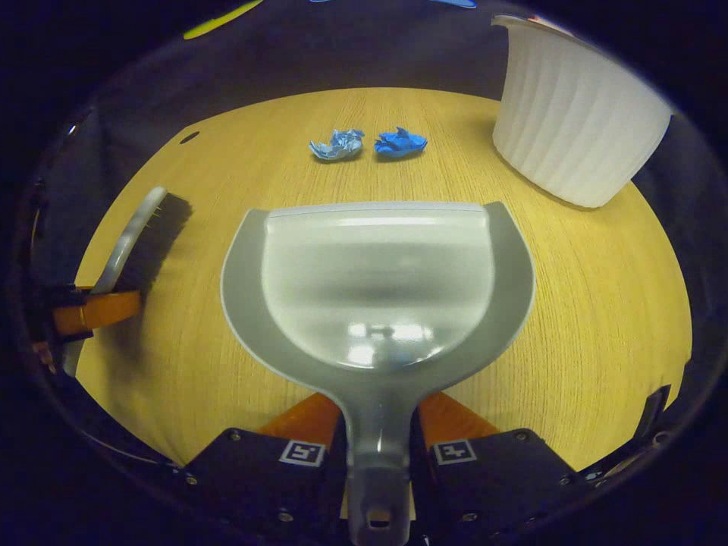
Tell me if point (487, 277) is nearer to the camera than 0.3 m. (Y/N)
Y
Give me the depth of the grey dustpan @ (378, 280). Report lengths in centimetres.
15.8
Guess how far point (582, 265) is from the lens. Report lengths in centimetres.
15.4
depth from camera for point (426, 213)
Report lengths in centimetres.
17.0
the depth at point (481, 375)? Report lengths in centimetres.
12.8
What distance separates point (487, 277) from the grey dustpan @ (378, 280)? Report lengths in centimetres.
7.4
